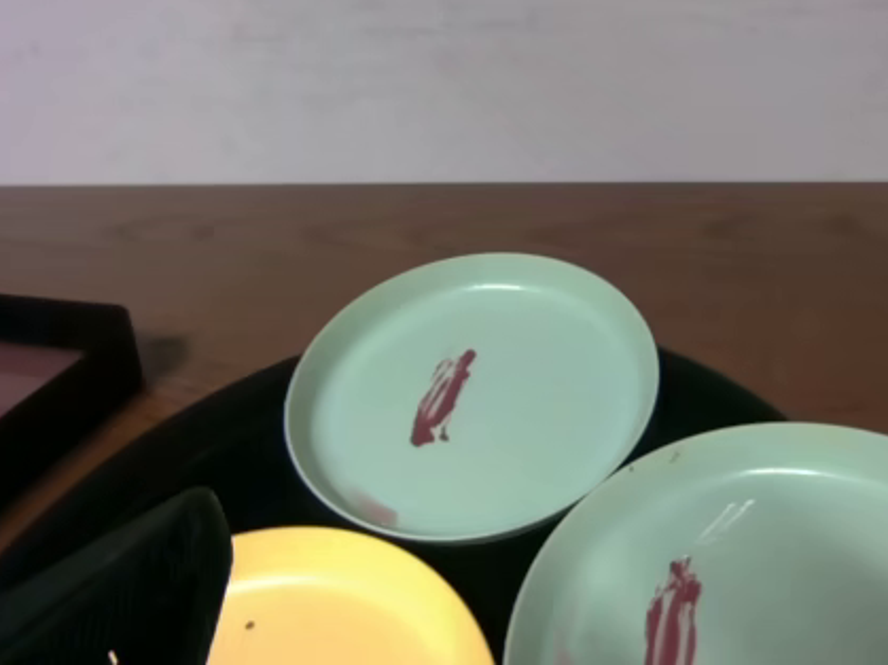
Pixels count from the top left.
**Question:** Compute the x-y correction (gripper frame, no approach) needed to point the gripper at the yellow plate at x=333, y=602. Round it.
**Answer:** left: 8 cm / down: 15 cm

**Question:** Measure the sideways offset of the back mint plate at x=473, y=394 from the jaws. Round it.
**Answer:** left: 4 cm

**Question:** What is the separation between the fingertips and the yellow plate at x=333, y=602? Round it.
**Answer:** roughly 21 cm

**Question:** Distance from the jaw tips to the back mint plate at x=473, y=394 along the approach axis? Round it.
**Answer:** roughly 22 cm

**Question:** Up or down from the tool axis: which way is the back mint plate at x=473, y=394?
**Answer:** down

